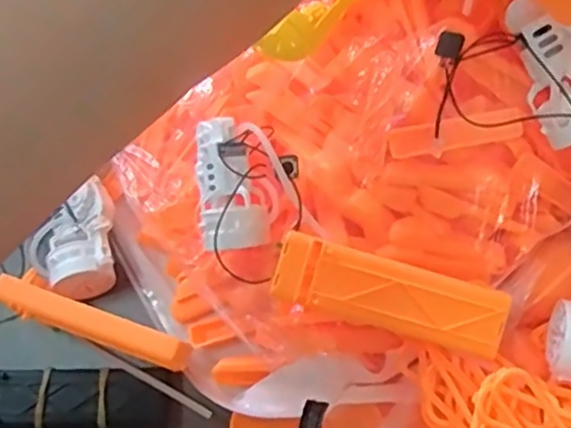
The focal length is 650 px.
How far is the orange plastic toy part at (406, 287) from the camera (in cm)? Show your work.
Edge pixels: (277, 262), (504, 328)
Real size: about 11.1 cm
Size in the image = sqrt((504 - 277)^2 + (328 - 262)^2) = 236 px
Depth = focal length * real size / size in the image = 650 * 11.1 / 236 = 30.6 cm
